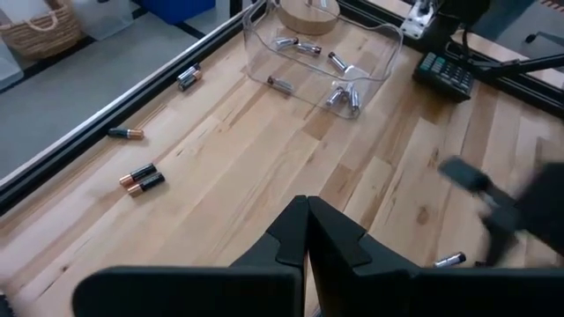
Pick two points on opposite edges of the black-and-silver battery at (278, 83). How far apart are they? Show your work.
Actual size ≈ 5.3 cm
Edges: (267, 78), (293, 91)
Size in the image = √((293 - 267)² + (91 - 78)²) = 29 px
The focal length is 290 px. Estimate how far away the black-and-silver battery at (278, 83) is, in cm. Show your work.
Distance from the camera = focal length · actual size / size in the image = 290 · 5.3 / 29 = 53.0 cm
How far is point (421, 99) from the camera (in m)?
0.58
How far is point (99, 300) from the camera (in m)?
0.04
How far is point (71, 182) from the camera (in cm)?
38.6
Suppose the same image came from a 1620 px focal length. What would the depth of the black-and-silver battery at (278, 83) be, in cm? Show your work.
Distance from the camera = focal length · actual size / size in the image = 1620 · 5.3 / 29 = 296.1 cm
